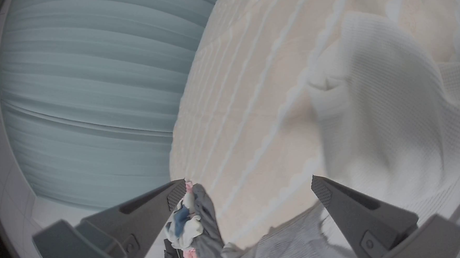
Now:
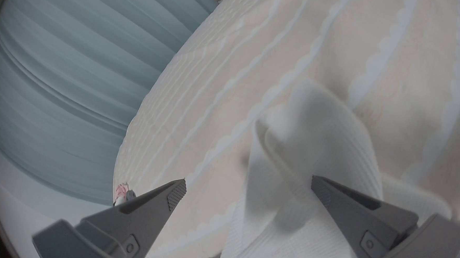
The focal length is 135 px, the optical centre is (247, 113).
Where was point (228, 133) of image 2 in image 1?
[294, 83]
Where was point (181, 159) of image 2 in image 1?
[249, 128]
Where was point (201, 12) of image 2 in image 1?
[204, 5]
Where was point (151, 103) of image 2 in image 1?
[190, 101]
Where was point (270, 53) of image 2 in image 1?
[304, 6]
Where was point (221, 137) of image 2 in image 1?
[288, 90]
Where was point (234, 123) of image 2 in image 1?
[297, 73]
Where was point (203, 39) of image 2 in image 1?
[222, 25]
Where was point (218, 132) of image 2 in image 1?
[282, 87]
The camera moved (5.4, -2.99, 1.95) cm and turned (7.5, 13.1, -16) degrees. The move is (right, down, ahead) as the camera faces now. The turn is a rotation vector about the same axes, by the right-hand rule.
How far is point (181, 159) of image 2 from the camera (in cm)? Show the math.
In image 1: (249, 128)
Lens distortion: too large to triangulate
Depth by eye ≈ 22.3 cm
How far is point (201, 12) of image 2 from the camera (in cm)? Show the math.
In image 1: (204, 5)
Lens distortion: too large to triangulate
Depth by eye ≈ 90.3 cm
